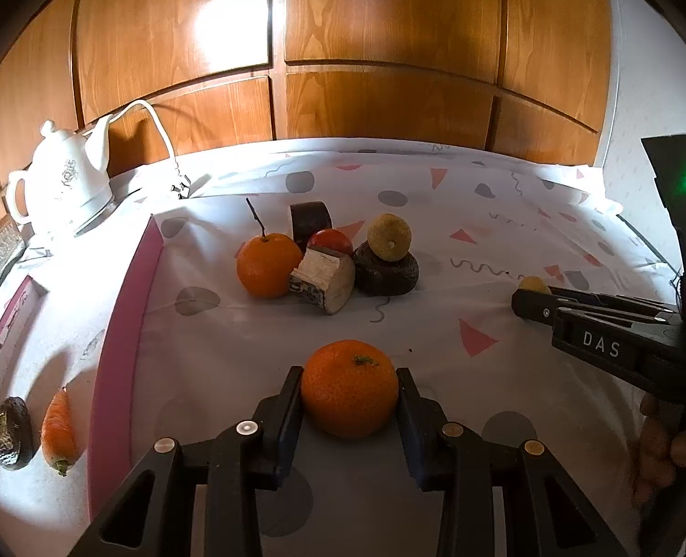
<question>Which lies at a shorter distance from the camera: the spot at (188,383) or the spot at (520,195)? Answer in JSON.</question>
<answer>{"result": "spot at (188,383)"}</answer>
<question>What's farther from the viewpoint: the spot at (314,115) or the spot at (286,392)? Answer in JSON.</question>
<answer>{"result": "spot at (314,115)"}</answer>
<question>Ranking the spot at (457,269) and the spot at (504,398) by distance from the camera, which comes out farther? Answer in JSON.</question>
<answer>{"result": "spot at (457,269)"}</answer>
<question>If I'm looking through this camera, how far away is the spot at (396,432), in centimeters? Answer in JSON.</question>
<answer>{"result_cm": 10.1}</answer>
<question>how far between the spot at (188,383) and the spot at (286,392)
(Unit: centimeters) Answer in JSON.</question>
<answer>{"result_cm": 5.9}</answer>
<question>What's the length of the vector from the spot at (504,398) to the spot at (396,432), in centimeters? Answer in JSON.</question>
<answer>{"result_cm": 5.9}</answer>
